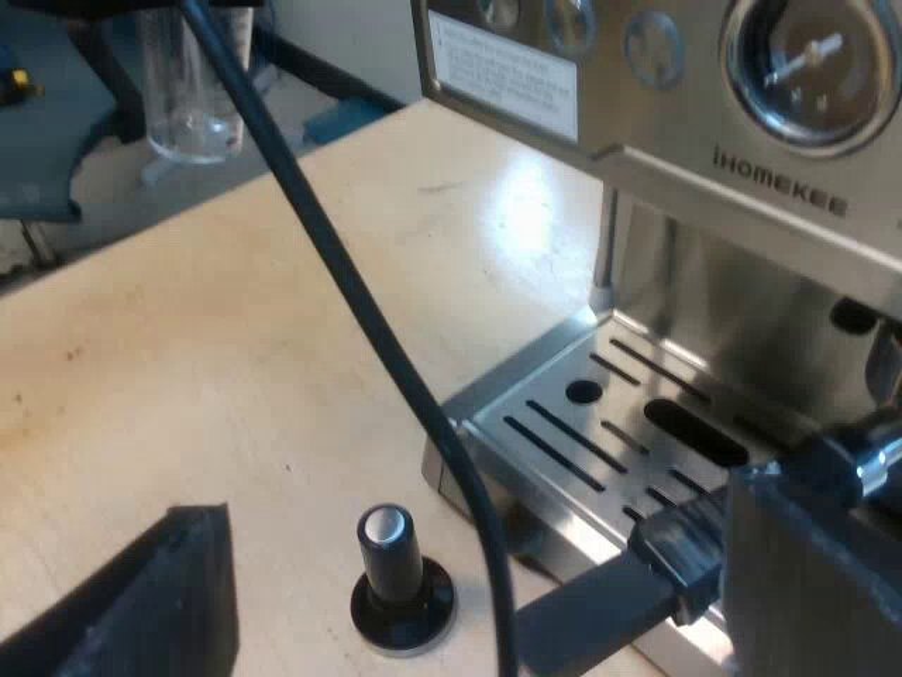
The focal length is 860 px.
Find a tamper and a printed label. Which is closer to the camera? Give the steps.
Tamper: at (402, 570), depth ≈ 37.9 cm
Printed label: at (503, 72), depth ≈ 27.2 cm
Compare the depths: 27.2 < 37.9
Answer: printed label
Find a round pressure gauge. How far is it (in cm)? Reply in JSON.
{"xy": [811, 64], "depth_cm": 19.2}
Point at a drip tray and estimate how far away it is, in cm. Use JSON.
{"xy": [564, 422], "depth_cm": 42.3}
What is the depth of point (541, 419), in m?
0.426
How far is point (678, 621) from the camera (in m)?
0.248
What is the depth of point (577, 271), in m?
0.597
